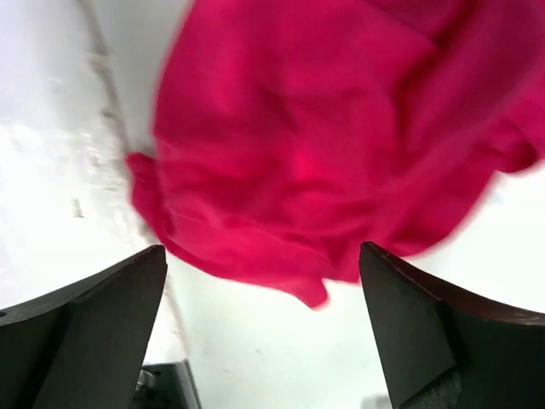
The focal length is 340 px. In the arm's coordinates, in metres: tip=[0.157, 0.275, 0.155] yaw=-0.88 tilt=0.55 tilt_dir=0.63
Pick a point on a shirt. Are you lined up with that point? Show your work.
Shirt: at (341, 145)
Going straight down, the gripper lands at: (262, 193)
Error right in the picture ~ 0.053 m
Error up in the picture ~ 0.033 m
Picture right, in the arm's axes = (cos(yaw), sin(yaw)) = (cos(-0.88), sin(-0.88)) = (0.637, -0.771)
Picture up, in the arm's axes = (-sin(yaw), cos(yaw)) = (0.771, 0.637)
Move = error right * picture right + error up * picture up = 0.053 * (0.637, -0.771) + 0.033 * (0.771, 0.637) = (0.059, -0.020) m
Target = tip + move = (0.157, 0.275) + (0.059, -0.020) = (0.216, 0.255) m
Length of the move = sqrt(0.059**2 + (-0.020)**2) = 0.062 m
Lined up (within 0.02 m)? 0.062 >= 0.02, so no
